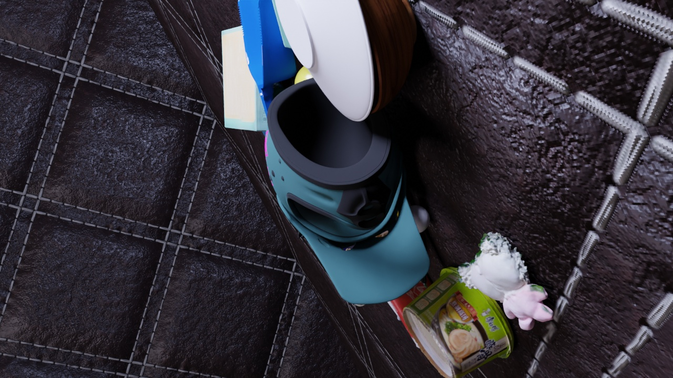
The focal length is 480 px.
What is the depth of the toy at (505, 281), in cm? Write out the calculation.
Edges: (476, 254), (553, 315)
True size ≈ 10.9 cm
Apparent size = √((553 - 476)² + (315 - 254)²) = 98 px
Distance from the camera = focal length · true size / apparent size = 480 · 10.9 / 98 = 53.4 cm
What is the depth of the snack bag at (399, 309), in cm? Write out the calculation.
Edges: (389, 301), (419, 347)
True size ≈ 9.6 cm
Apparent size = √((419 - 389)² + (347 - 301)²) = 55 px
Distance from the camera = focal length · true size / apparent size = 480 · 9.6 / 55 = 83.8 cm
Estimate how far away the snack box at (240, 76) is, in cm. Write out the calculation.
Edges: (240, 26), (244, 129)
True size ≈ 20.0 cm
Apparent size = √((244 - 240)² + (129 - 26)²) = 103 px
Distance from the camera = focal length · true size / apparent size = 480 · 20.0 / 103 = 93.2 cm
